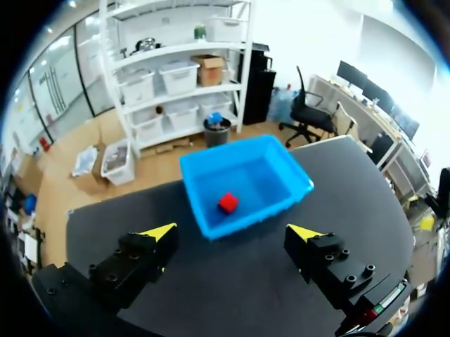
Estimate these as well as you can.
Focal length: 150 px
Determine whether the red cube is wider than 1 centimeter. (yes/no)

yes

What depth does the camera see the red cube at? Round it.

28 centimeters

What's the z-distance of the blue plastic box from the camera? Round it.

37 centimeters

